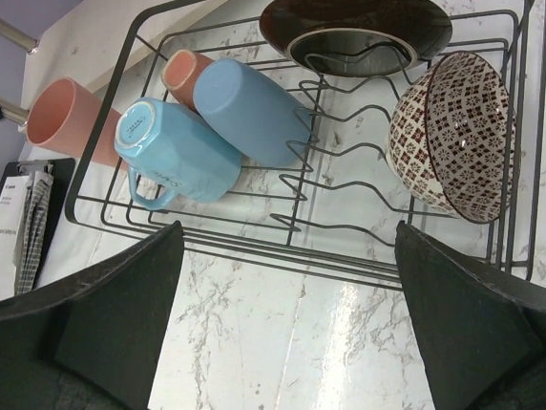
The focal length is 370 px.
depth check: the light-blue mug at 168,146 vs the dark plate at 338,28, which is farther
Answer: The more distant is the light-blue mug.
depth check: the blue cup at 247,108 vs the pink mug at 185,65, which is farther
Answer: The more distant is the pink mug.
How wide does the hand have to open to take the blue cup at 247,108?
Answer: I'd put it at 2.6 in.
